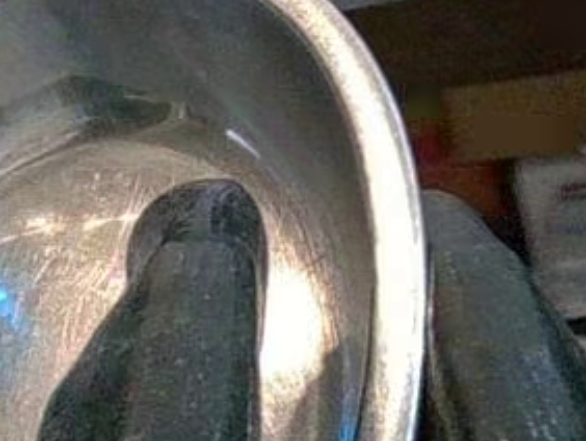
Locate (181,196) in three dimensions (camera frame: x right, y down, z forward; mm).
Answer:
(-14, -3, 102)

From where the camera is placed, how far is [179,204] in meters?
0.099

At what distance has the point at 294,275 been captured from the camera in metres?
0.124

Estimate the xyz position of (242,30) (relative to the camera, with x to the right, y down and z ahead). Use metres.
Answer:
(-0.008, -0.029, 0.126)

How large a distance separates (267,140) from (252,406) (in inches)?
2.93

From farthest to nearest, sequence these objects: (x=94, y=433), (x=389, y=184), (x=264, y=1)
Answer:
1. (x=264, y=1)
2. (x=389, y=184)
3. (x=94, y=433)

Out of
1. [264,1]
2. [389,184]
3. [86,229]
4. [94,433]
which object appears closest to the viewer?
[94,433]

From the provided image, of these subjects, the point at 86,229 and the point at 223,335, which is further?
the point at 86,229

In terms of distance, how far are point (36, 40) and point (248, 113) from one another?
0.173ft

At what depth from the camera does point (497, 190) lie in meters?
1.131

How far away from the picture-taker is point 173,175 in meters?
0.155

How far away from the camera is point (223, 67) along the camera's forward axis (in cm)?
13.7

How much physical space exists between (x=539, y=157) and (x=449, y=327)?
1029mm

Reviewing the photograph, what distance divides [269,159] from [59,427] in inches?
3.05

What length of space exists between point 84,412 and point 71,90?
0.373ft

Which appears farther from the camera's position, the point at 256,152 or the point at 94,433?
the point at 256,152

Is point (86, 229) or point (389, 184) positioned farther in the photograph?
point (86, 229)

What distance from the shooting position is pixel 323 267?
4.68 inches

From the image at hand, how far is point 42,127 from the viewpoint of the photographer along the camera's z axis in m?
0.174

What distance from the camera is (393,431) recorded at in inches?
2.69

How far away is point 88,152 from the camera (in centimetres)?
16.9

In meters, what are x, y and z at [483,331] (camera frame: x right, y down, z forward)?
(0.015, 0.009, 0.070)
